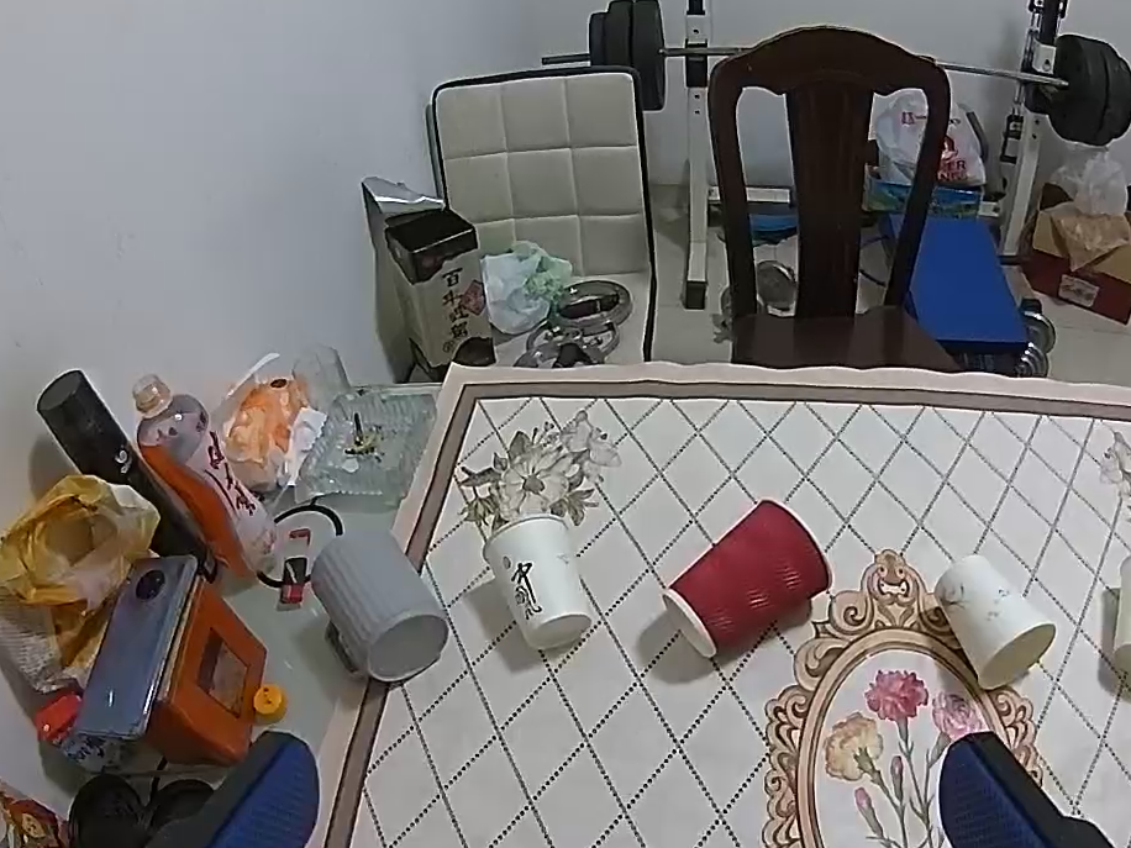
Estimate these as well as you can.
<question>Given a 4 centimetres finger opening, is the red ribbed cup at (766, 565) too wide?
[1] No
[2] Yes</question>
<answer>[2] Yes</answer>
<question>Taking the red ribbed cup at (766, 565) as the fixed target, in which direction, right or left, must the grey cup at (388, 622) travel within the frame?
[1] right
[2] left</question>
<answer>[1] right</answer>
